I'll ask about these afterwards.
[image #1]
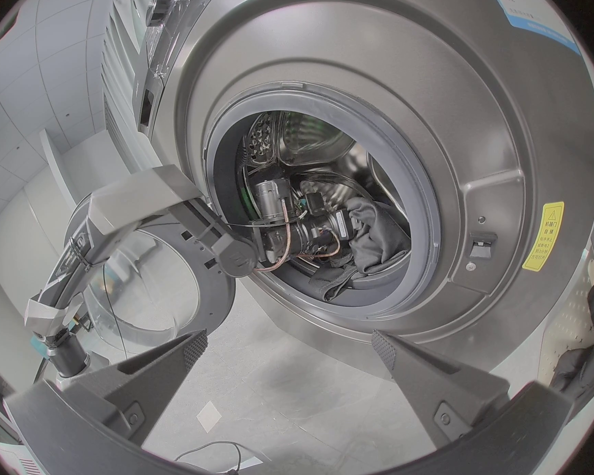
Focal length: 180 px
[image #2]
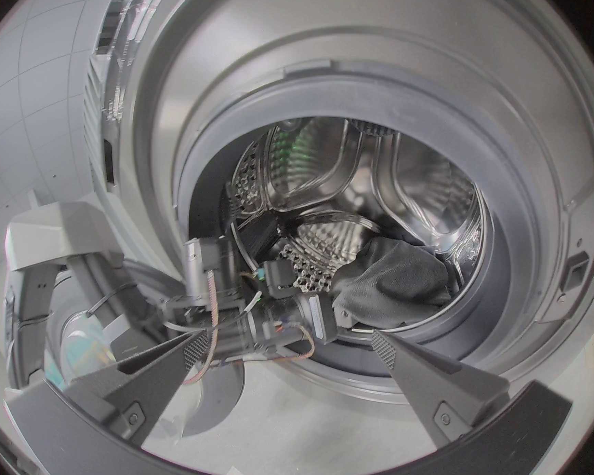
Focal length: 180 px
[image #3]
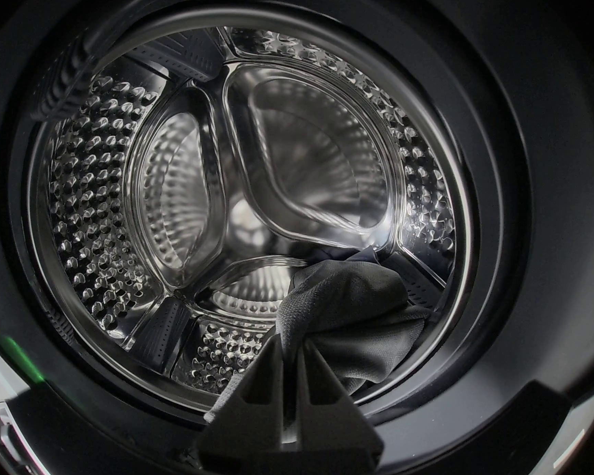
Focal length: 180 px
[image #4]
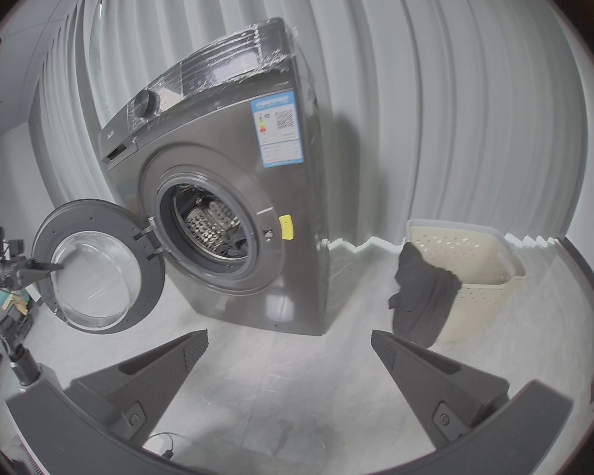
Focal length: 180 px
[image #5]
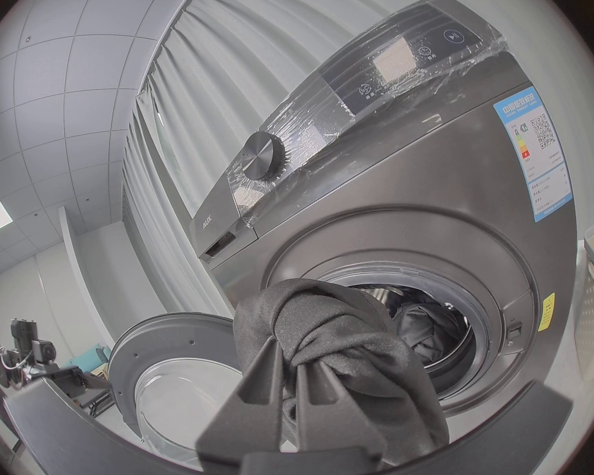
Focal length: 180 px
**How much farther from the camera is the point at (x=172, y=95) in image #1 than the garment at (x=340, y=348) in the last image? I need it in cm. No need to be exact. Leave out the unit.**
9

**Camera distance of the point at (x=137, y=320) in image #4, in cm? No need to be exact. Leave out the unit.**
44

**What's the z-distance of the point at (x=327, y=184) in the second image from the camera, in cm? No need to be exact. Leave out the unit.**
38

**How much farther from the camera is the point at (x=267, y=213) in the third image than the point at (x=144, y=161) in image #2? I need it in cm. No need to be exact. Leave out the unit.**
12

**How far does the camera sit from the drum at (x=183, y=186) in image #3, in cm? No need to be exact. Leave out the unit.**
27

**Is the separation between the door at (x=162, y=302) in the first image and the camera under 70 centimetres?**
yes

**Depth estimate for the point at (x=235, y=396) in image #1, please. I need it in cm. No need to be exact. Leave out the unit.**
45

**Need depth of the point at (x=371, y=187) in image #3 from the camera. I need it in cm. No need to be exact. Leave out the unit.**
29

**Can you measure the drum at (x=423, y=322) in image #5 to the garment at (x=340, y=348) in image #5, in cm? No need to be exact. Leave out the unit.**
40

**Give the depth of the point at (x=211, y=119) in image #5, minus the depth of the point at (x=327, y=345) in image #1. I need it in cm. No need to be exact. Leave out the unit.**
50

